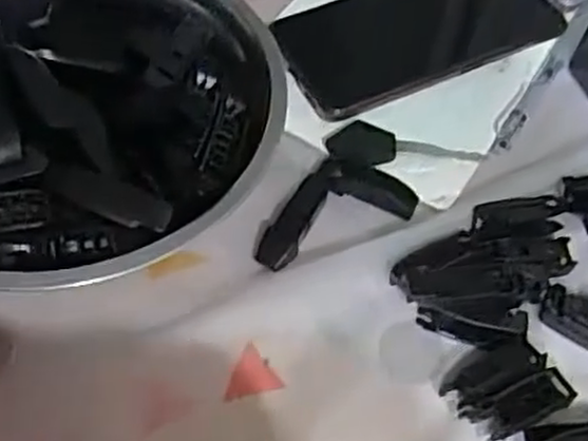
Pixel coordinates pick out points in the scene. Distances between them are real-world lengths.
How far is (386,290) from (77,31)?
20.3cm

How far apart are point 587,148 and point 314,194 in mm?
155

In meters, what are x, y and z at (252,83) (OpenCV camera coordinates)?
(-0.020, -0.066, 0.375)

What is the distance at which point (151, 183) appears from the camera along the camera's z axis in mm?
339

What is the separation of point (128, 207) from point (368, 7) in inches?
8.68

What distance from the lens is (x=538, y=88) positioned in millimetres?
443

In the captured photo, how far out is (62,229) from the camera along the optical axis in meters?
0.330

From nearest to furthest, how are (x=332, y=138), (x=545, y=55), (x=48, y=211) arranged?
(x=48, y=211) < (x=332, y=138) < (x=545, y=55)

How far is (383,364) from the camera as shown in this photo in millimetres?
356

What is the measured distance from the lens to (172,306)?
0.356 m

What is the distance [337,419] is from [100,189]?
14.2 cm

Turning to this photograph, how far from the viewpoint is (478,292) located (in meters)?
0.354

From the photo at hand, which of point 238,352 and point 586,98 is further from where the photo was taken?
point 586,98

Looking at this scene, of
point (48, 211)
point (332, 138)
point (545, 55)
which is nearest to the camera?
point (48, 211)

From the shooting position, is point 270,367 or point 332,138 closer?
point 270,367

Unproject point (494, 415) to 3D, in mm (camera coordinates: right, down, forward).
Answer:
(87, 84, 335)

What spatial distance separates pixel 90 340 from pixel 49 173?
7.5 cm

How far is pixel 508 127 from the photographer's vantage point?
16.74 inches

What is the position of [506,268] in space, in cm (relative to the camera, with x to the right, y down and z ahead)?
(9.9, 2.2, 36.2)

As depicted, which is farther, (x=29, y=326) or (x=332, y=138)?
(x=332, y=138)

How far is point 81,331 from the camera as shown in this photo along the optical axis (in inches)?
13.69

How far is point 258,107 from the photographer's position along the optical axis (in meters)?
0.373

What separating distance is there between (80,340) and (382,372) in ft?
0.444
